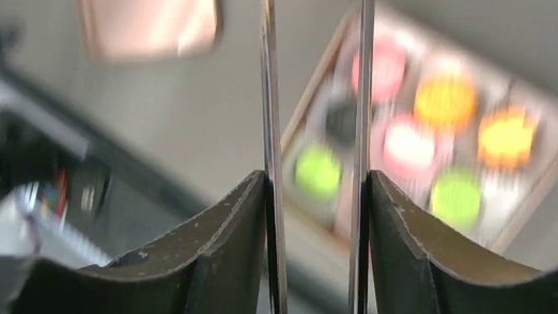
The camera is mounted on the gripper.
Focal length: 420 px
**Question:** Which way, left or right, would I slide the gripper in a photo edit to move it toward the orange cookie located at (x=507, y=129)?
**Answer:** right

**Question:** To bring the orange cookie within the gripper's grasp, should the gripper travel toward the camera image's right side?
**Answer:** yes

